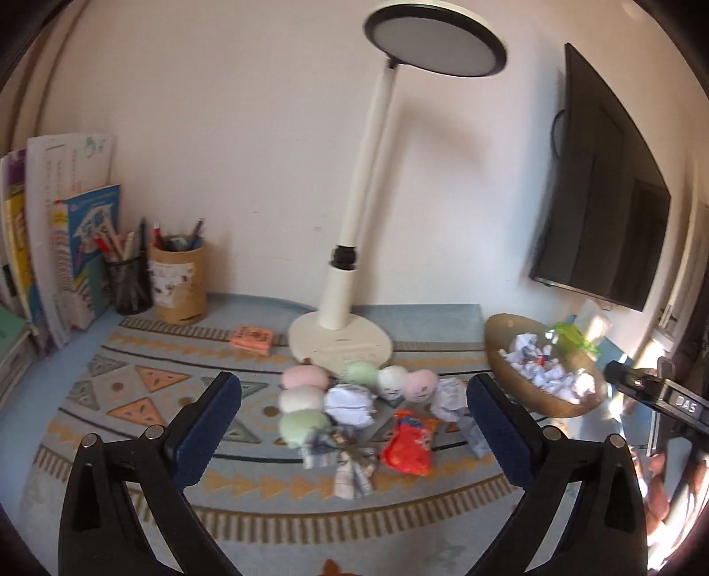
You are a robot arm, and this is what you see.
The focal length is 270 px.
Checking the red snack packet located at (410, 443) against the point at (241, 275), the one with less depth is the red snack packet located at (410, 443).
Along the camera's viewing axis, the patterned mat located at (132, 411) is 210 mm out.
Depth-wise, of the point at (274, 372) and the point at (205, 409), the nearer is the point at (205, 409).
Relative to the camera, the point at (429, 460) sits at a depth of 231 mm.
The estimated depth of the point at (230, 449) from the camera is 219 mm.
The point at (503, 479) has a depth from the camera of 225 mm.
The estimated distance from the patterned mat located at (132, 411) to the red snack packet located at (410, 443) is 308 mm.
